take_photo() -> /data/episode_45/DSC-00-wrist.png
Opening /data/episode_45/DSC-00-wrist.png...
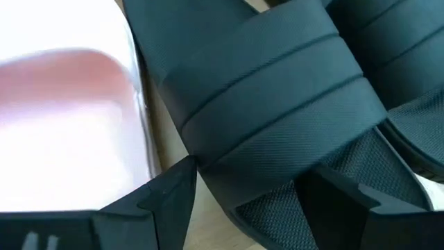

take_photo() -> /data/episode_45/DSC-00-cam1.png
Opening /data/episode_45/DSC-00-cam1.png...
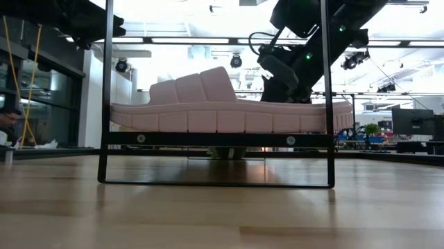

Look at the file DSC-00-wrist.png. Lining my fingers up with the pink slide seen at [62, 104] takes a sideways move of 0.107 metres left.
